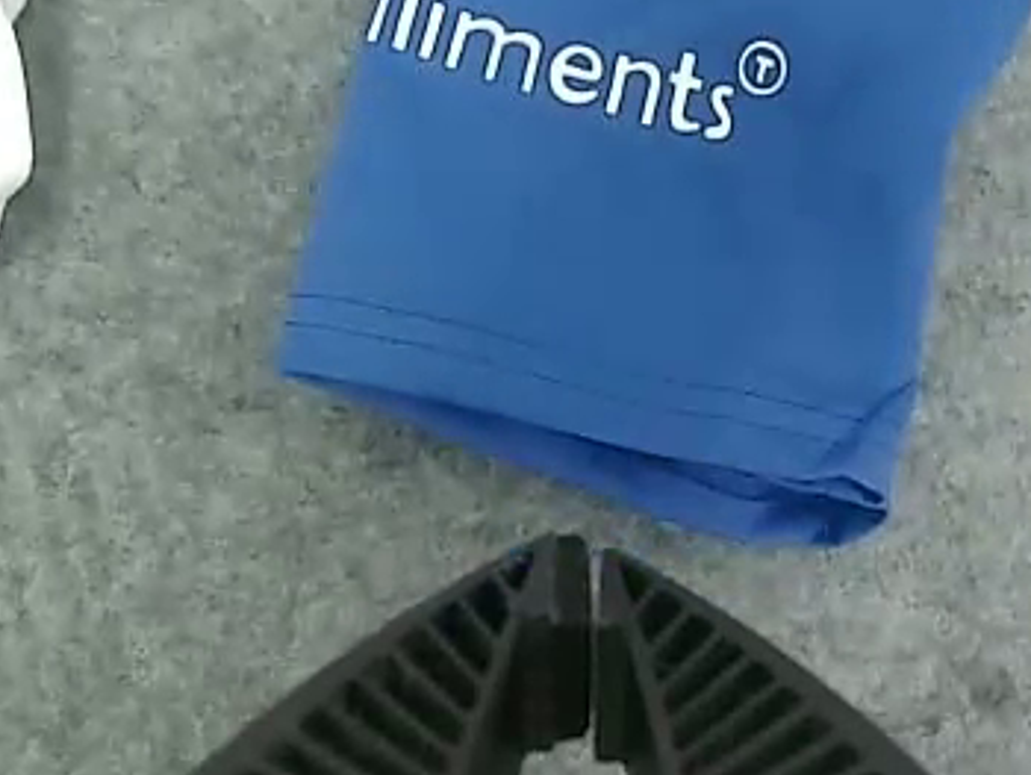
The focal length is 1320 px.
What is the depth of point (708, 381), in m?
0.281
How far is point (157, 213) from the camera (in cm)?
28.2
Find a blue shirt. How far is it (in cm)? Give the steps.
Position in the image: (681, 48)
Endpoints: (365, 27), (934, 239)
Span in the image = √((934 − 365)² + (239 − 27)²) = 607 px
True span ≈ 13.2 cm
Depth = focal length × true span ÷ span in the image = 1320 × 13.2 ÷ 607 = 28.7 cm
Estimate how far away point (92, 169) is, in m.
0.280
